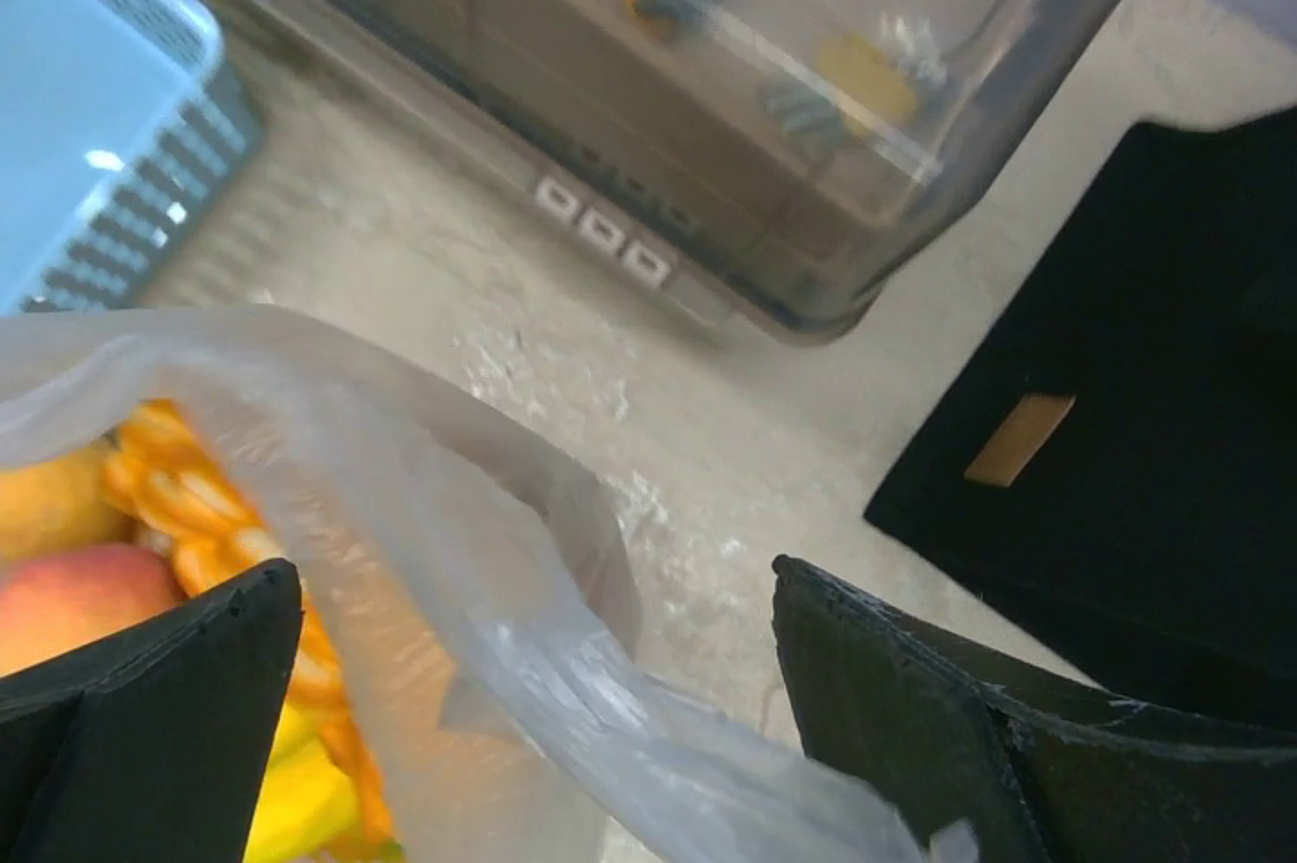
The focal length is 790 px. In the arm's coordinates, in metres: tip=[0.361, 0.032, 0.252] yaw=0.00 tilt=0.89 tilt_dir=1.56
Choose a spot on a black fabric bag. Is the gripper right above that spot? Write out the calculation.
Black fabric bag: pixel (1138, 273)
Where the gripper would land: (534, 534)
Error right in the image ≈ 0.277 m
Error up in the image ≈ 0.119 m
Image right, in the arm's axes = (cos(yaw), sin(yaw)) = (cos(0.00), sin(0.00)) = (1.000, 0.000)
Image up, in the arm's axes = (-sin(yaw), cos(yaw)) = (0.000, 1.000)
Move = error right × image right + error up × image up = 0.277 × (1.000, 0.000) + 0.119 × (0.000, 1.000) = (0.277, 0.119) m
New position = tip + move = (0.361, 0.032) + (0.277, 0.119) = (0.638, 0.151) m
Length of the move = √(0.277² + 0.119²) = 0.301 m
Lined up (within 0.02 m)? 0.301 ≥ 0.02, so no
